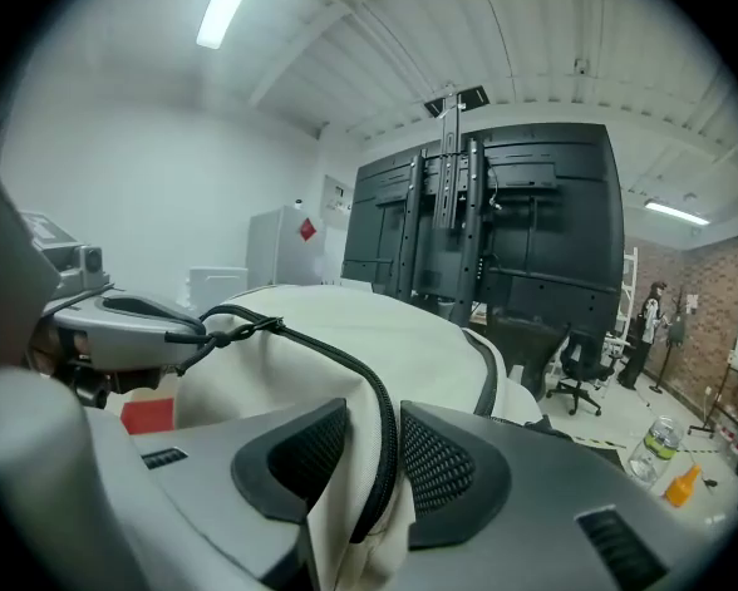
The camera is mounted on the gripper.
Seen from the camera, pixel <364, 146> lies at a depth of 2.296m.
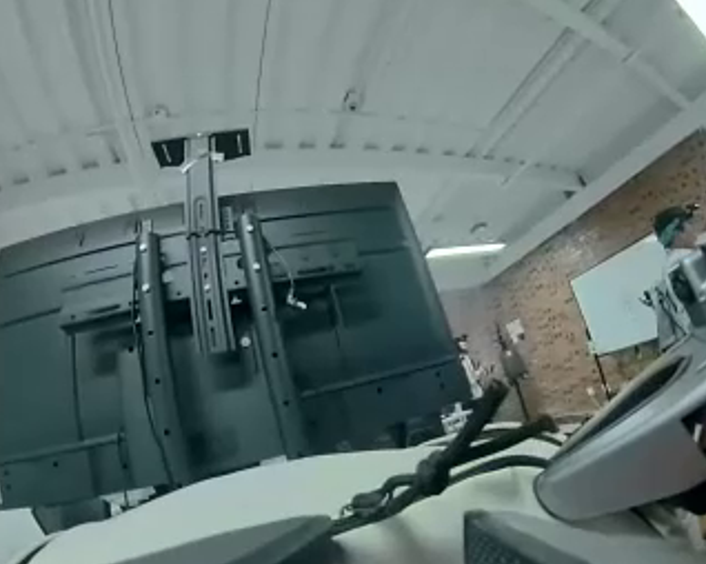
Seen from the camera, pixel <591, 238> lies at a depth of 3.528m.
